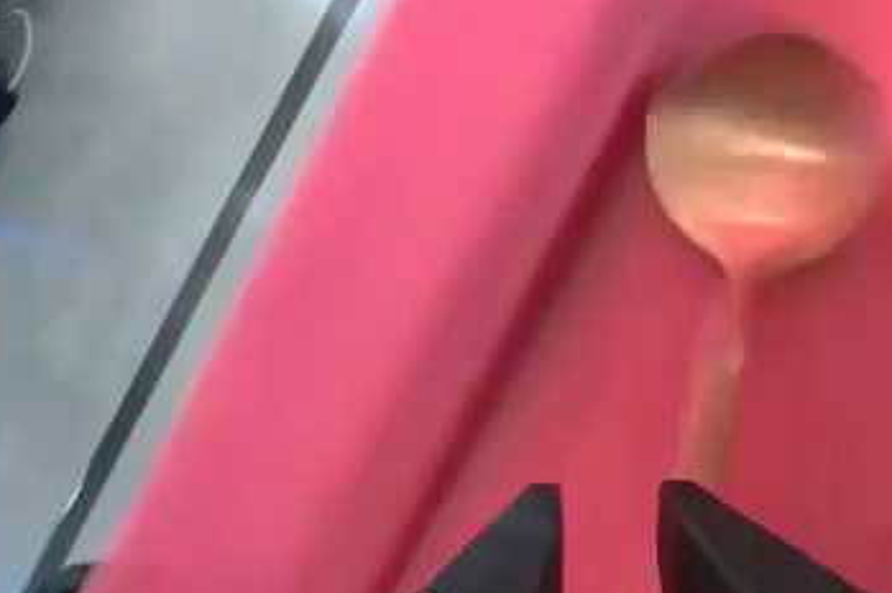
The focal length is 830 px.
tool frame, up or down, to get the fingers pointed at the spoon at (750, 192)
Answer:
Up
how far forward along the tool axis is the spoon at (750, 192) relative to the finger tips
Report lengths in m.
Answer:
Approx. 0.06 m
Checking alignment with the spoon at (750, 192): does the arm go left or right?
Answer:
Right
